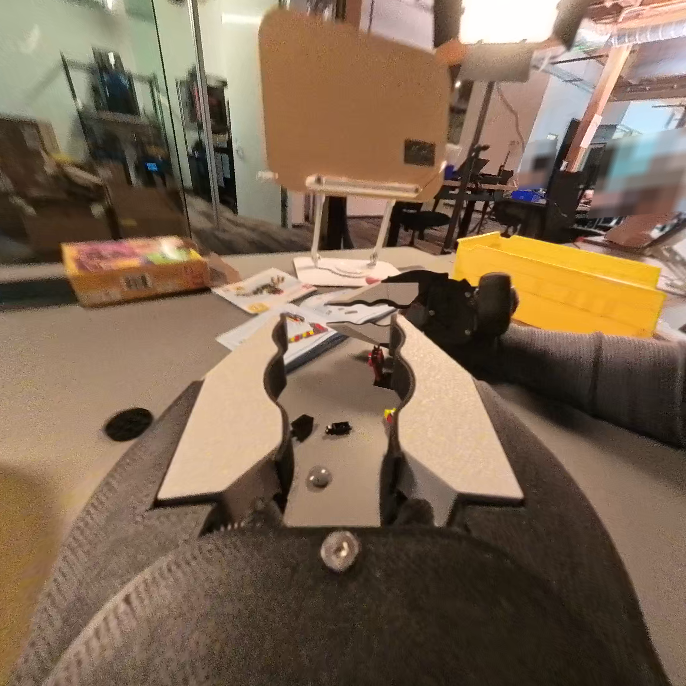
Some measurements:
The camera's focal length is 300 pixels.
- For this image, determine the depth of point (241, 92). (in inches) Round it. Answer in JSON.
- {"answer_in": 150}
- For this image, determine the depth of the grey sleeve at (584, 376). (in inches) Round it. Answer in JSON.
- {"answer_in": 12}
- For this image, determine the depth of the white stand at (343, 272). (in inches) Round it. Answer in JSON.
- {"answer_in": 24}
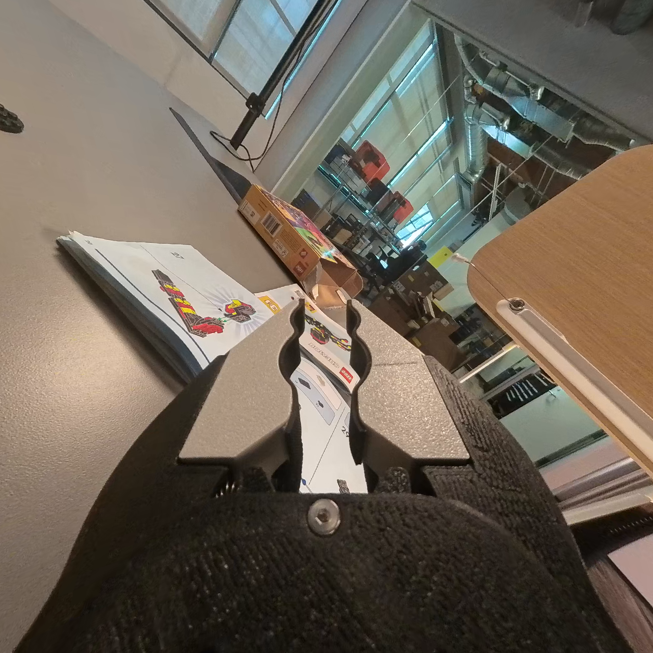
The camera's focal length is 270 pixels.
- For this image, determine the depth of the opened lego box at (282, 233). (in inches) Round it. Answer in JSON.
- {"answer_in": 15}
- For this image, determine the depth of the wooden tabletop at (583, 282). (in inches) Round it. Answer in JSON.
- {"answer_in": 10}
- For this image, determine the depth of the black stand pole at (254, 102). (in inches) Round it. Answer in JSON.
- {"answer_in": 27}
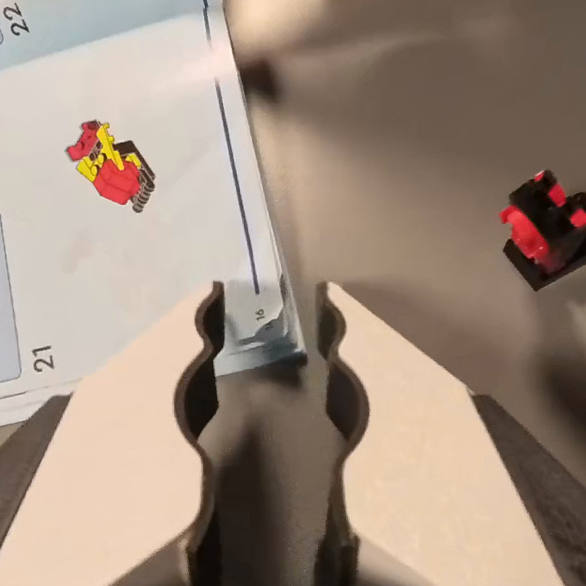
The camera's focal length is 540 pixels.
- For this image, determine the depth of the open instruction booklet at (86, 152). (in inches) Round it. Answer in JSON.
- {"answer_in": 7}
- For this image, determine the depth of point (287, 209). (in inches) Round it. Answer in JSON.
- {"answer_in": 7}
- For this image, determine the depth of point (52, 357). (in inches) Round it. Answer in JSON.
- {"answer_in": 6}
